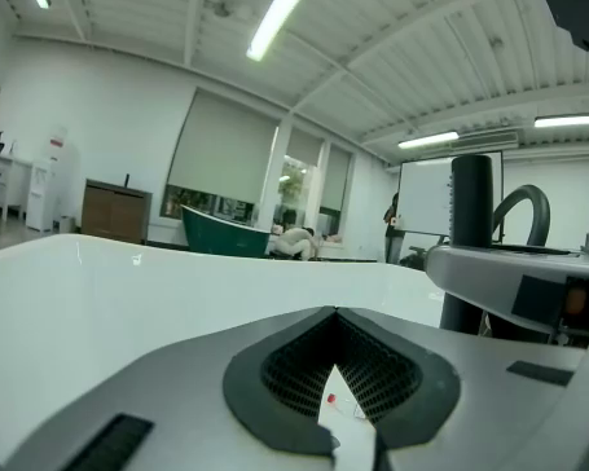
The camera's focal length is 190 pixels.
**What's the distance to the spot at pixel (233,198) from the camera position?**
10.7 ft.

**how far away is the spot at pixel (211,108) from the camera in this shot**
9.0 ft.

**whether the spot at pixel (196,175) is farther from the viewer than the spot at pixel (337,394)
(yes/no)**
Yes.

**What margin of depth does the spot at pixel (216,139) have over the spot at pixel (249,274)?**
7.3 ft.

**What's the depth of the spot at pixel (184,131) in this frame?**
8.8 ft.

